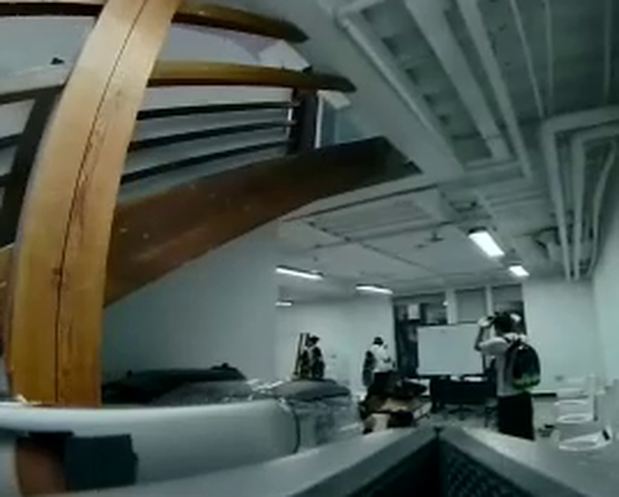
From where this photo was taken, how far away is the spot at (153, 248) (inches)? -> Approx. 34.5 in
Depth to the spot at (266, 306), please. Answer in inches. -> Approx. 106.6 in
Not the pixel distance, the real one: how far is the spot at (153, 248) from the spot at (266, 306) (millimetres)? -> Approx. 1881 mm
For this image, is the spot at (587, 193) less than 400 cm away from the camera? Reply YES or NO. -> YES
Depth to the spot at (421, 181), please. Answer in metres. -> Approx. 2.297 m
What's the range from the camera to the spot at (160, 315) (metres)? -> Approx. 2.085 m
